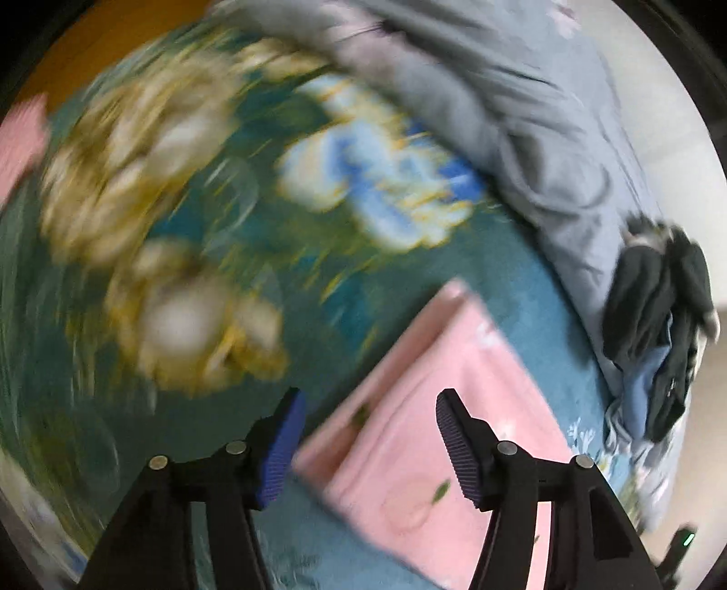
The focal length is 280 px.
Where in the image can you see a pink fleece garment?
(409,424)

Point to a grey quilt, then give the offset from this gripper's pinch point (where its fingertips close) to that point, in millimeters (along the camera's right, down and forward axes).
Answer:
(522, 118), offset (162, -239, 69)

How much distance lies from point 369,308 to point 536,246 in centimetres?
23.1

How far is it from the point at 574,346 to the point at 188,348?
1.367 ft

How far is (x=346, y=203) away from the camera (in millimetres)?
207

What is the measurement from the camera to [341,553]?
6.77 inches

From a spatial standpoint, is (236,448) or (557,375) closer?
(236,448)

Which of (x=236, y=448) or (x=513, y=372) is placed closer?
(x=236, y=448)

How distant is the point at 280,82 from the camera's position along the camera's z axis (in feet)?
0.641

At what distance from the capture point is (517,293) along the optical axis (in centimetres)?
26.6

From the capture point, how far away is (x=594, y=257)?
0.789 feet

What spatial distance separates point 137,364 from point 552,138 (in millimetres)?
419

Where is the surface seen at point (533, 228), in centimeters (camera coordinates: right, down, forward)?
(20.2, -10.6, 28.2)

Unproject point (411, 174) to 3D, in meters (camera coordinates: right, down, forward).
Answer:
(0.042, -0.132, 0.233)

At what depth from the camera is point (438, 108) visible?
0.735 feet

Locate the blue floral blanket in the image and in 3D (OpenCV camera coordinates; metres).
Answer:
(272, 255), at (-0.065, -0.042, 0.184)

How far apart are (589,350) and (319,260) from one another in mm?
383

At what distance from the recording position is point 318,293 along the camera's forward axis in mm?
193

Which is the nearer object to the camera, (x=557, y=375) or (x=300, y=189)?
(x=300, y=189)

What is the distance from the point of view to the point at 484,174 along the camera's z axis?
27.0 centimetres
